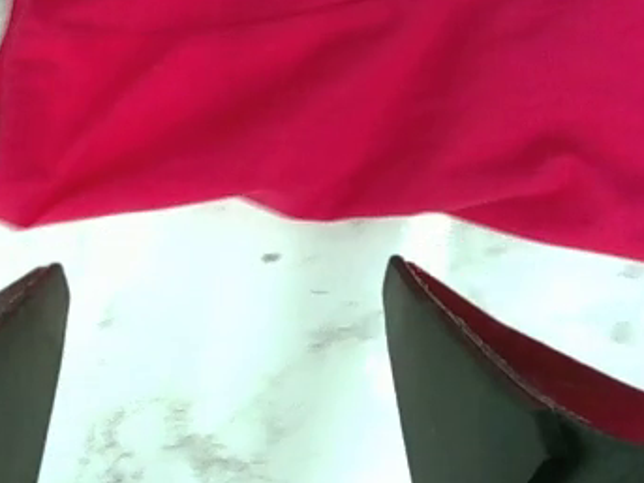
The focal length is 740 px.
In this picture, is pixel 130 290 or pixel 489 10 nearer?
pixel 489 10

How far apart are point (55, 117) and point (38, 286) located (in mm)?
167

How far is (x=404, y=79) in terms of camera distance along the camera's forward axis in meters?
0.296

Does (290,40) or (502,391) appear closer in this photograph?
(502,391)

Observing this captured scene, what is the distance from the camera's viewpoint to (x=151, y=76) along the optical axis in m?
0.283

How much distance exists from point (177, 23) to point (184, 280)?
0.113 metres

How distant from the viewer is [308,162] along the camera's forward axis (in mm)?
304

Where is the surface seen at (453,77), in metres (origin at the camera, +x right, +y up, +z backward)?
(0.052, 0.066, -0.299)

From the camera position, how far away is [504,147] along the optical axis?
312 mm

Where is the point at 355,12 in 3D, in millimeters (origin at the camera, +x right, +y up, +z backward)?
(13, 90, -286)

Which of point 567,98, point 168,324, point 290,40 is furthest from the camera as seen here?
point 168,324

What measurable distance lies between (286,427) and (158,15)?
0.655 ft

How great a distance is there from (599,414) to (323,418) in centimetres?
28.8

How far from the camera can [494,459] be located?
91 millimetres

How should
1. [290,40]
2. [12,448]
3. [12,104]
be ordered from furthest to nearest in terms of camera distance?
[290,40] > [12,104] > [12,448]

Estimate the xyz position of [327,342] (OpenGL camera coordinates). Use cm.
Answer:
(0.1, -4.6, -34.4)

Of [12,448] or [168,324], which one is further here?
[168,324]

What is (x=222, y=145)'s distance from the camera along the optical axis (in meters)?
0.289

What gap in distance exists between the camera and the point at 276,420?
1.172ft

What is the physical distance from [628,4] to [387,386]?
0.630 ft

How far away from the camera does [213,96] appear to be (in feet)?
0.942

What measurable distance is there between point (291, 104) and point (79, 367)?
159mm

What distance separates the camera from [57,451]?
1.163 ft
